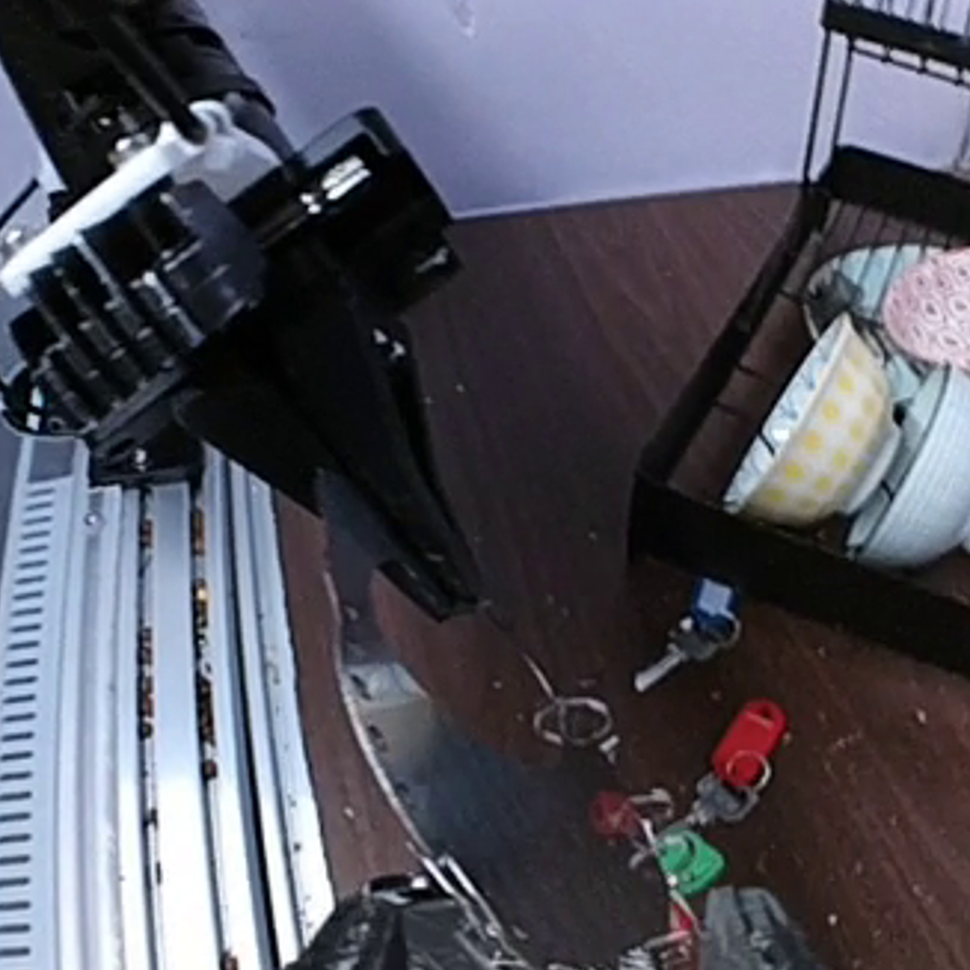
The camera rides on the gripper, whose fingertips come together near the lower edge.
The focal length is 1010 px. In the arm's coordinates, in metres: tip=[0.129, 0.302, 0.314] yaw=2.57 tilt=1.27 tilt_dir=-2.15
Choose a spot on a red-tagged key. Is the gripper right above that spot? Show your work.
Red-tagged key: at (746, 749)
Where the gripper would land: below the picture
Error right in the picture ~ 0.099 m
Error up in the picture ~ 0.191 m
Picture right, in the arm's axes = (cos(yaw), sin(yaw)) = (cos(2.57), sin(2.57)) = (-0.841, 0.541)
Picture up, in the arm's axes = (-sin(yaw), cos(yaw)) = (-0.541, -0.841)
Move = error right * picture right + error up * picture up = 0.099 * (-0.841, 0.541) + 0.191 * (-0.541, -0.841) = (-0.187, -0.107) m
New position = tip + move = (0.129, 0.302) + (-0.187, -0.107) = (-0.058, 0.195) m
Distance to move = sqrt((-0.187)**2 + (-0.107)**2) = 0.215 m
Lined up (within 0.02 m)? 0.215 >= 0.02, so no
